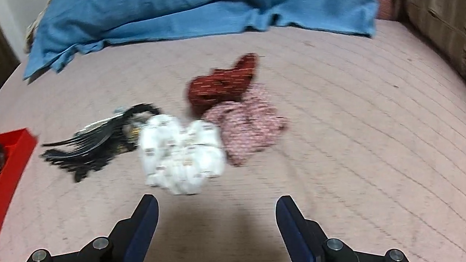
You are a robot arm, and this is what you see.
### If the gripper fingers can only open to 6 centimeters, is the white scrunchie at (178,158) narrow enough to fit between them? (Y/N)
N

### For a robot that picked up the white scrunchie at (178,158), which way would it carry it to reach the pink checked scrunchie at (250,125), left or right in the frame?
right

